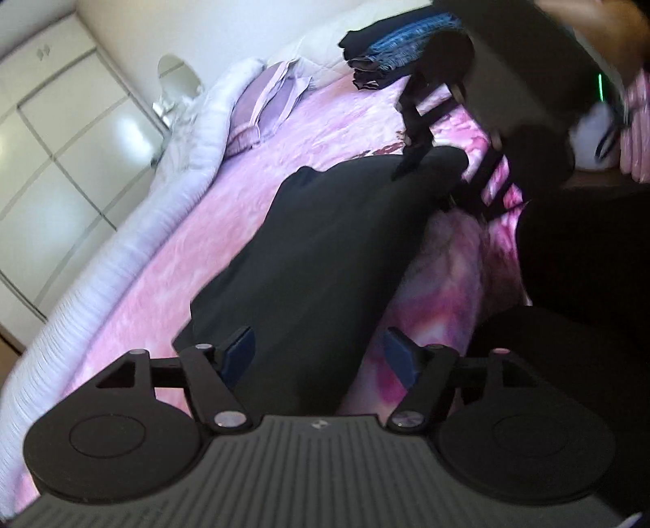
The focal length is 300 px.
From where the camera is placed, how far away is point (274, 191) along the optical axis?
1.775 ft

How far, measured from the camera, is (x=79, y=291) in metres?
0.676

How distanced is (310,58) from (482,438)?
1.348m

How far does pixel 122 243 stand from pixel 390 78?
865mm

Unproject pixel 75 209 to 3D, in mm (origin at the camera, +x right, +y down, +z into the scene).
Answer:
(-1631, -348, 1529)

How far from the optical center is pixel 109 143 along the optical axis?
1.661m

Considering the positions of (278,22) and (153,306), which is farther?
(278,22)

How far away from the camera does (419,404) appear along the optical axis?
6.5 centimetres

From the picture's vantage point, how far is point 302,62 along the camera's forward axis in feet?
3.583

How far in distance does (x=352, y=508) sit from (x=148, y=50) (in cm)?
228.5

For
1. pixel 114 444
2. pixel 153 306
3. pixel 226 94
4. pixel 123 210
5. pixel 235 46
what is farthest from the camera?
pixel 123 210

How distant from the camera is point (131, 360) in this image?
0.082 metres

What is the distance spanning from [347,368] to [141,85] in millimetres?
2405

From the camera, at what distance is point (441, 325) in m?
0.176

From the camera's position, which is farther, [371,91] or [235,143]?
[235,143]

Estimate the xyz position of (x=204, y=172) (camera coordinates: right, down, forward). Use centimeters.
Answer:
(-37.5, -29.2, 91.7)

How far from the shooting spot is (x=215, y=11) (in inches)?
44.01

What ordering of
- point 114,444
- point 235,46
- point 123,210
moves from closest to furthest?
point 114,444
point 235,46
point 123,210

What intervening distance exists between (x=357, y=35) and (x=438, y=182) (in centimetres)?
63.5

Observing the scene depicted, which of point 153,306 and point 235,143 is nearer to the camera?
point 153,306

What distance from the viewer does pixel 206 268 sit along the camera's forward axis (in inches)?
19.18

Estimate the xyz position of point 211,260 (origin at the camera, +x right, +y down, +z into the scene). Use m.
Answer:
(-0.184, -0.002, 0.497)

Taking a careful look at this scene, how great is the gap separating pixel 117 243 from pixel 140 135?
1.551m
